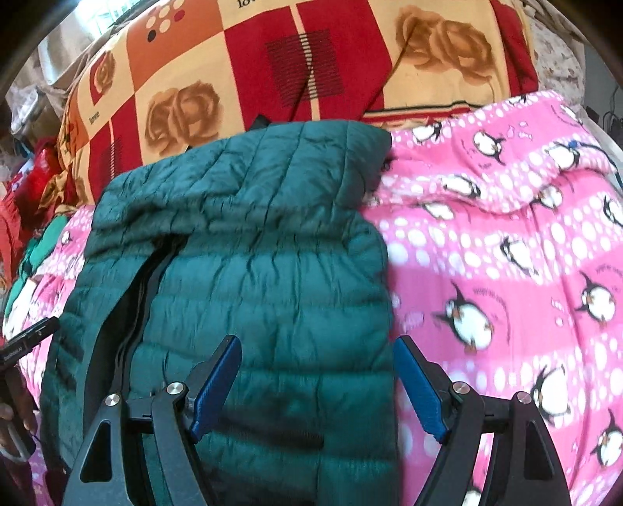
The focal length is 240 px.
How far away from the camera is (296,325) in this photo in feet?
0.495

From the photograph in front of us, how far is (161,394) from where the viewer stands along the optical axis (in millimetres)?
64

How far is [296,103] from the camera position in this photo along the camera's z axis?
0.307 m

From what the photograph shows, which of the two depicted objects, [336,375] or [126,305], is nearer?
[336,375]

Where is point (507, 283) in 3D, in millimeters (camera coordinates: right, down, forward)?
(173, 6, 164)

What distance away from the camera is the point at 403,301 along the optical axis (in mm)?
166

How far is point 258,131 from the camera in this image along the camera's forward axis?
26.4cm

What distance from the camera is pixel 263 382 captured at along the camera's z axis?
13.2cm

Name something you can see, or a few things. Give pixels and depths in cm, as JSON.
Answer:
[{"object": "black zipper strip", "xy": [136, 295], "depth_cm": 18.8}, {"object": "pink penguin blanket", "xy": [506, 253], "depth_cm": 18.4}]

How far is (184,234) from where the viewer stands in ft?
0.723

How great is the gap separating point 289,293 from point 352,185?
0.374 feet

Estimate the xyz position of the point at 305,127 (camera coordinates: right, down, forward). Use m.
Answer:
(-0.010, -0.175, 0.244)

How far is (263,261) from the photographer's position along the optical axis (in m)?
0.189

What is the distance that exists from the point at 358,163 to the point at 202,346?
211mm

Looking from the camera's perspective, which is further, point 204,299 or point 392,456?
point 204,299

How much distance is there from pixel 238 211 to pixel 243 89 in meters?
0.287

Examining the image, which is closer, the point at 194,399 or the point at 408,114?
the point at 194,399

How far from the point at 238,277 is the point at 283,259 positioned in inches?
1.49
